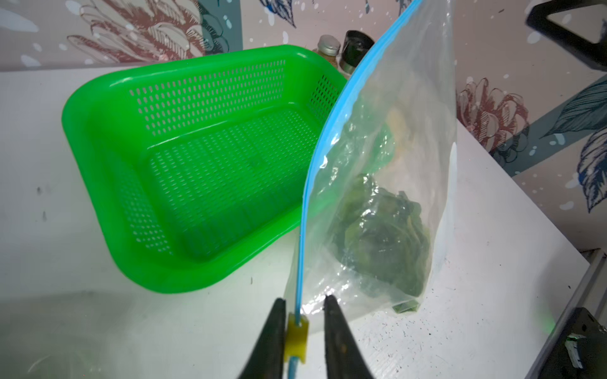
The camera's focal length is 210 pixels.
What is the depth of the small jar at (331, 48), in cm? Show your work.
Actual size ≈ 4.2 cm
Edges: (324, 58), (338, 40)
Size in pixels = √((338 − 324)² + (58 − 40)²) = 23 px
Distance from the camera = focal length × actual size / size in pixels = 210 × 4.2 / 23 = 38.3 cm
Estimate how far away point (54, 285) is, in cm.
22.6
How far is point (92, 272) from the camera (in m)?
0.239
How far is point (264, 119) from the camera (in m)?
0.412
